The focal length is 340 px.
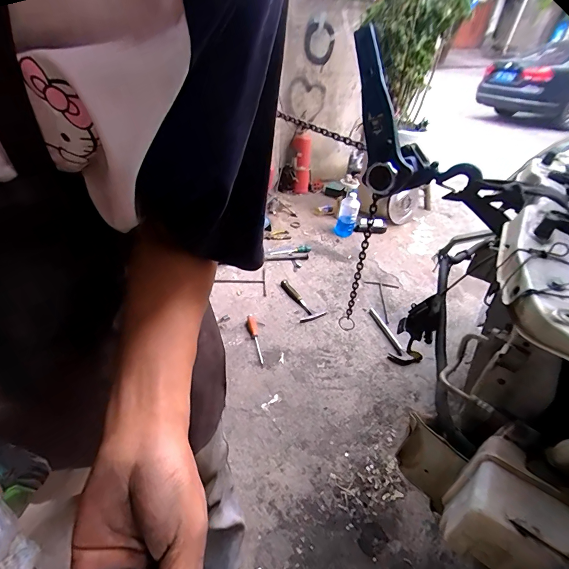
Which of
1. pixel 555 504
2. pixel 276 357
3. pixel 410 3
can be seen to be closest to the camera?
pixel 555 504

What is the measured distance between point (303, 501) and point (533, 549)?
73.1 centimetres

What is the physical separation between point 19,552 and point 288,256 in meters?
1.923

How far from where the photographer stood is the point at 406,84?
195.2 centimetres

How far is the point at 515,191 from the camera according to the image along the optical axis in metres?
0.646

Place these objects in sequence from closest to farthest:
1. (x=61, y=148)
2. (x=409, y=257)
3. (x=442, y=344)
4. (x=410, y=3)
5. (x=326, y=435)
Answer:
(x=61, y=148), (x=442, y=344), (x=326, y=435), (x=410, y=3), (x=409, y=257)

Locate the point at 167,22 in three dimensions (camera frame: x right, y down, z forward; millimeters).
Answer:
(-48, -108, 141)

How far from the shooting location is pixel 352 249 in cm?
220.1

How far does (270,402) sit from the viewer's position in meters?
1.234

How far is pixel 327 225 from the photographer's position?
8.531 ft

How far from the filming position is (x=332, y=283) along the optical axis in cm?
191.5

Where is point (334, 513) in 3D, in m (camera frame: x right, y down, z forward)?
(0.141, 0.641, 0.959)

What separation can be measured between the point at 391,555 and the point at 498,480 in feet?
2.155

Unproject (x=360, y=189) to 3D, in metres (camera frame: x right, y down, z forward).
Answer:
(0.536, -0.668, 2.411)

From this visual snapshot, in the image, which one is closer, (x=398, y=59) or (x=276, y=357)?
(x=276, y=357)

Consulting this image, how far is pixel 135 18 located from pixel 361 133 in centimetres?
231.5

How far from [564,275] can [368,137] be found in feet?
1.606

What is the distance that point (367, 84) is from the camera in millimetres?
696

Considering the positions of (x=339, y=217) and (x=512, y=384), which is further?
(x=339, y=217)

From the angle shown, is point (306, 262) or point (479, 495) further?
point (306, 262)

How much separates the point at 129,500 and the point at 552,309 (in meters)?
0.452

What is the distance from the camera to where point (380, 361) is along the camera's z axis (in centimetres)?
144.7

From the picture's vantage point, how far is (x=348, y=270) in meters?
2.045
